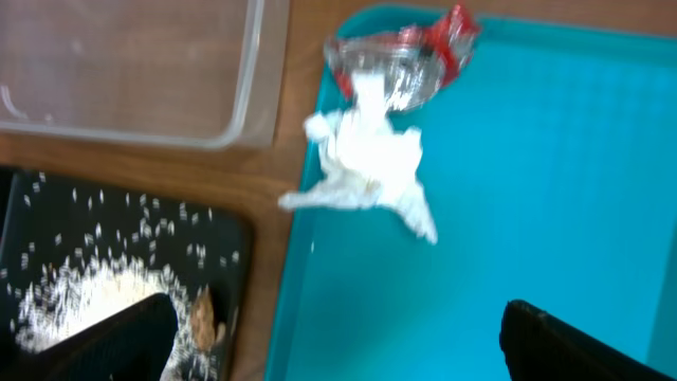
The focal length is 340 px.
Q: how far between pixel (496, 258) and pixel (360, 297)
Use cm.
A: 11.5 centimetres
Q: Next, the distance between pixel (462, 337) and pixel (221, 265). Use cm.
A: 21.3 centimetres
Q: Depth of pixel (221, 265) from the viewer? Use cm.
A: 30.4 centimetres
